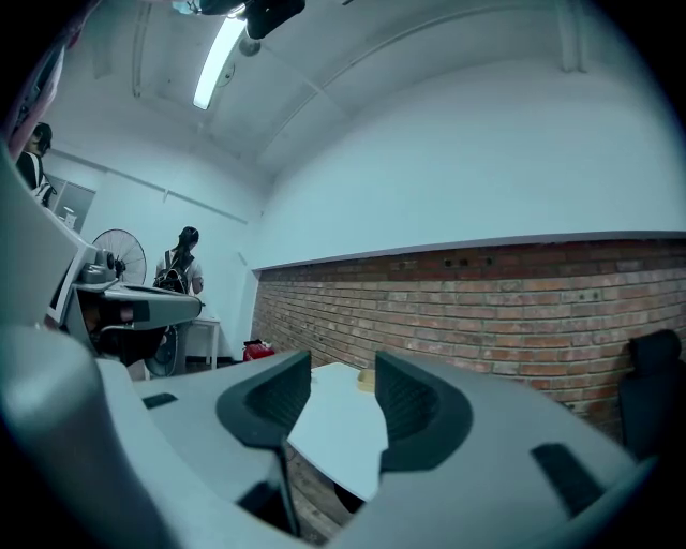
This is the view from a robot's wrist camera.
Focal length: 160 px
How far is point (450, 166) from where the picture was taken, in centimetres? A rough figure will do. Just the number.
62
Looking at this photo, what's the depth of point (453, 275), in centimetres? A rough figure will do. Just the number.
67
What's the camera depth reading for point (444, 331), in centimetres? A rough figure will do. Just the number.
64
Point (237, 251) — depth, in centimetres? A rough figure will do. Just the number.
207
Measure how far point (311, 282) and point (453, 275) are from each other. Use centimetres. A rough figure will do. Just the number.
105
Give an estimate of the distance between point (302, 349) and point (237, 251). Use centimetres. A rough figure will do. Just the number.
171
